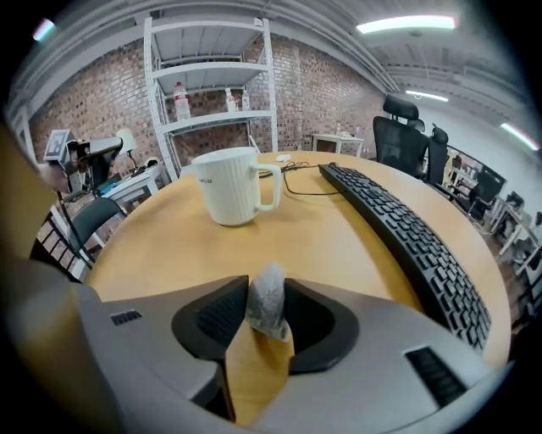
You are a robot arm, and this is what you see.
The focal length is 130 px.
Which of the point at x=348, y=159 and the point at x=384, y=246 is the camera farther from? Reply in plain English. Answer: Farther: the point at x=348, y=159
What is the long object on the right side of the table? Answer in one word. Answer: Keyboard
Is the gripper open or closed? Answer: The gripper is mostly closed, with its fingers around a small whitish object.
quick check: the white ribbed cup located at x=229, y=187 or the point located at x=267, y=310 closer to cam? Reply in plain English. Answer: The nearer one is the point located at x=267, y=310.
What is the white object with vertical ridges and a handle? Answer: It is a mug.
